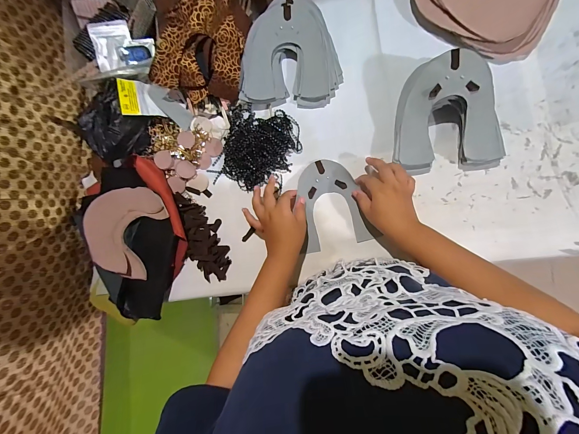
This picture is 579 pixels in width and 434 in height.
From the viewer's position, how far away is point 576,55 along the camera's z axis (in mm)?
432

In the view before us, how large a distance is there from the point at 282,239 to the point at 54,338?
488mm

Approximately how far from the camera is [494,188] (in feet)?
1.43

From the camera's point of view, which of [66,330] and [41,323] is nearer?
[41,323]

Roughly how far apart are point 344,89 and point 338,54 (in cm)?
6.9

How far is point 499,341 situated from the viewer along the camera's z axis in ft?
0.52

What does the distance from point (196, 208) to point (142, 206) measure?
0.375 feet

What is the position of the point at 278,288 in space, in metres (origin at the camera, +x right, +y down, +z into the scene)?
(-0.016, 0.105, 0.381)

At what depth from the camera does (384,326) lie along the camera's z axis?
0.616 feet

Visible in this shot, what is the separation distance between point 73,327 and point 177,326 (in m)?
0.40

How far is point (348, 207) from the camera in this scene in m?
0.47

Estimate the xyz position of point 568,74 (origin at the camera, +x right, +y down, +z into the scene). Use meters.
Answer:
(0.463, -0.237, 0.430)

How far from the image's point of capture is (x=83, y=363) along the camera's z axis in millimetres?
578

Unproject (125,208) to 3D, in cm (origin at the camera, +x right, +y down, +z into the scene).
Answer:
(-32.9, -1.6, 52.0)

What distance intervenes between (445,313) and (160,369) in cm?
94.0

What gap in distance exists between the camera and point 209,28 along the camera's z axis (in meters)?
0.45

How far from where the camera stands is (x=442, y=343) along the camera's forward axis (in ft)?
0.54

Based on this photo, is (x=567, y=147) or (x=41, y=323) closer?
(x=567, y=147)

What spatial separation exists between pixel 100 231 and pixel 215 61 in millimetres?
387

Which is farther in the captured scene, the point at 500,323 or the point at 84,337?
the point at 84,337

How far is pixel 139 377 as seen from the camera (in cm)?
77.1

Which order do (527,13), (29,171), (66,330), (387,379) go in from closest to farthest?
(387,379) → (527,13) → (29,171) → (66,330)

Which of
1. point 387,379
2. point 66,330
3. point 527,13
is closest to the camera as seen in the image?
point 387,379
